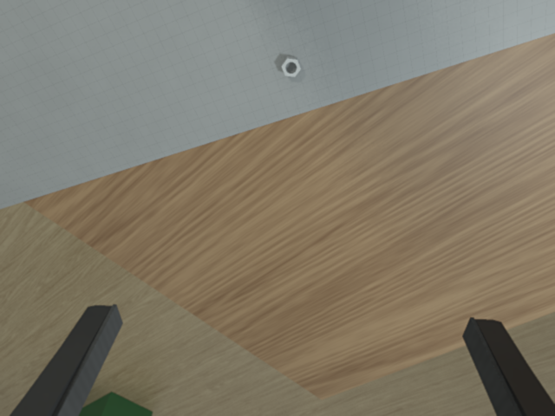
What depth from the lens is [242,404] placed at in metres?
2.413

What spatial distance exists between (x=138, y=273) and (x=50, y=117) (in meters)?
0.194

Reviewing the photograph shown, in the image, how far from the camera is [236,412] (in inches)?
97.59

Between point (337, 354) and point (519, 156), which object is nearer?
point (519, 156)

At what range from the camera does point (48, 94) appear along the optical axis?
1.022 feet

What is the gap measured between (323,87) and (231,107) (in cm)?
7.8

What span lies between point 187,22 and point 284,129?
0.110 meters

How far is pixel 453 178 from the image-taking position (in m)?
0.342

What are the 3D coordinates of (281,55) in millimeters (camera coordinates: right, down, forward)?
(3, -117, 285)

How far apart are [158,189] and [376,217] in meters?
0.218

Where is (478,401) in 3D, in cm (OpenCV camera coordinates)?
(122.1, 117.9, 226.5)

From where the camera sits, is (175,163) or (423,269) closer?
(175,163)

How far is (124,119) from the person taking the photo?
1.054ft

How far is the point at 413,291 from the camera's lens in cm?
43.3

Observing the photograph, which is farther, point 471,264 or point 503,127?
point 471,264

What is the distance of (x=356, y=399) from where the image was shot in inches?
91.22

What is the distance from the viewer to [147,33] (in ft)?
0.918
